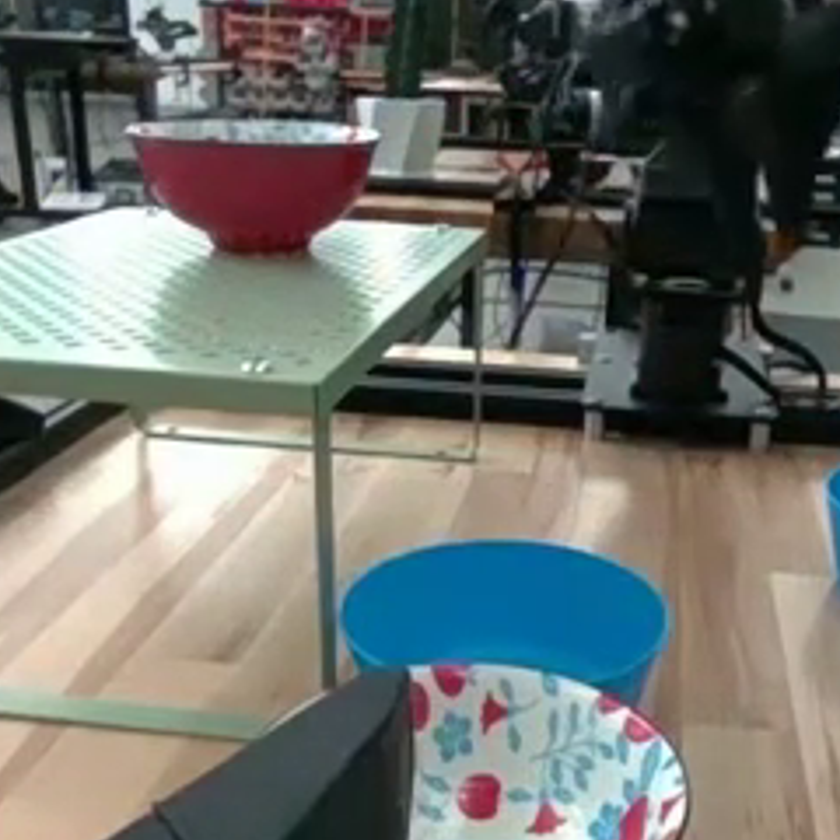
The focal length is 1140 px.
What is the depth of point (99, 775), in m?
0.392
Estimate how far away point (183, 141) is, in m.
0.498
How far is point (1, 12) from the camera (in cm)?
359.5
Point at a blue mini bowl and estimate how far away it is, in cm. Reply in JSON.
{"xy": [537, 607], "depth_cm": 45.4}
